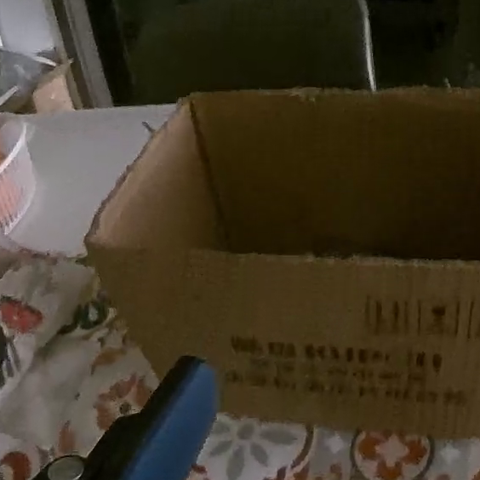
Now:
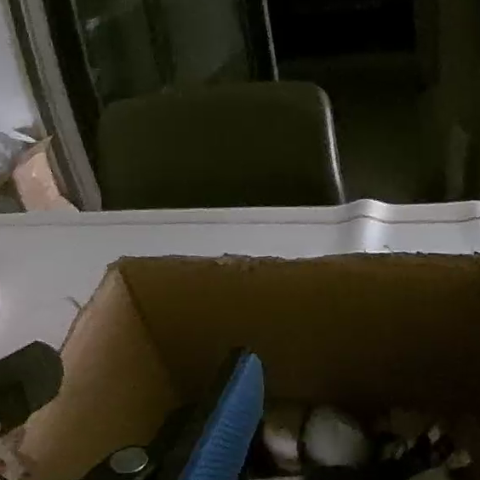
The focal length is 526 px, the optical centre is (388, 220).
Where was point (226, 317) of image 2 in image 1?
[287, 153]
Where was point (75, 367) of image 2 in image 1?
[145, 179]
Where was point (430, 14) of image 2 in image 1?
out of view
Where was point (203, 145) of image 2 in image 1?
[242, 47]
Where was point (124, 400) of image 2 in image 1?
[181, 230]
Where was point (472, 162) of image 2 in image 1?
out of view
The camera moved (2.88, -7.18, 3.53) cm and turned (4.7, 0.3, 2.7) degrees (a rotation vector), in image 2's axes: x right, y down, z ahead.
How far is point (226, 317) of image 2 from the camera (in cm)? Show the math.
Match in image 1: (287, 153)
Lens distortion: too large to triangulate
Estimated depth: about 30.5 cm
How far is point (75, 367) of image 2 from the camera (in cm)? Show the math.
Match in image 1: (145, 179)
Lens distortion: too large to triangulate
Estimated depth: about 23.6 cm
